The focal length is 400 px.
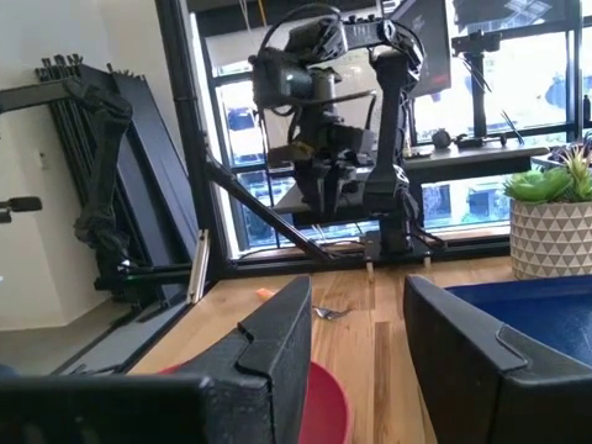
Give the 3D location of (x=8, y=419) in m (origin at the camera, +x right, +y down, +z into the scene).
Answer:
(-0.025, 0.017, 0.037)

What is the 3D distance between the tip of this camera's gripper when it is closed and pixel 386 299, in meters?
0.54

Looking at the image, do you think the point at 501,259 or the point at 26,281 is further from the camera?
the point at 26,281

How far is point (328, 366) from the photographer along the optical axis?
0.47 meters

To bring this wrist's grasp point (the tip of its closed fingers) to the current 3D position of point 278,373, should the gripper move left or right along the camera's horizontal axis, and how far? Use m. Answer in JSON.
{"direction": "left", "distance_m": 0.021}

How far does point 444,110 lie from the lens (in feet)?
8.96

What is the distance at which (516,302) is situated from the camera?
531mm

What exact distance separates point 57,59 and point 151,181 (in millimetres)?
1057

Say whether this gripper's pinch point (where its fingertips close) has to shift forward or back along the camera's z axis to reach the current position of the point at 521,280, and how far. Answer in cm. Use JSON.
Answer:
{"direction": "forward", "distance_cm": 43.5}

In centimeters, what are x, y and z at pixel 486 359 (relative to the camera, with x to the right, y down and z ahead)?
(3.1, 2.2, 6.2)

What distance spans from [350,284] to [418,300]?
2.038 ft

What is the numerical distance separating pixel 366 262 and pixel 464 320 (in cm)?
68.1

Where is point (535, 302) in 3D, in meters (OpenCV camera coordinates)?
(0.327, 0.110, 0.521)

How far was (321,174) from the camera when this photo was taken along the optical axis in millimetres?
561

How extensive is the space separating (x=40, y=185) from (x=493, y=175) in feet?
9.56

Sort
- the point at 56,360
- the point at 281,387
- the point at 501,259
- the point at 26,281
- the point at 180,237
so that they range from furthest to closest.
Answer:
1. the point at 180,237
2. the point at 26,281
3. the point at 56,360
4. the point at 501,259
5. the point at 281,387

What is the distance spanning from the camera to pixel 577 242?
52.4cm

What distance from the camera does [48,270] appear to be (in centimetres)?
283.3

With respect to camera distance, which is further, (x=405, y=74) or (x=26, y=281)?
(x=26, y=281)

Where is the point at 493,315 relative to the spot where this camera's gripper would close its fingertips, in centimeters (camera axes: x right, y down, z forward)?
(24.2, 10.4, 40.0)

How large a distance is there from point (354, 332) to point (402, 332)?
0.210ft

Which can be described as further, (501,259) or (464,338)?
(501,259)

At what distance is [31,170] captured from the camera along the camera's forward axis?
9.244 ft

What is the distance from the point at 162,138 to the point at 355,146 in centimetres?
317.1

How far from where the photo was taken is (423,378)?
0.292 ft

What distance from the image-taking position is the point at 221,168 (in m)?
0.79

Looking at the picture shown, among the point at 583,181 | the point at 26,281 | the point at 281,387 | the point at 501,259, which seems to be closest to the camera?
the point at 281,387
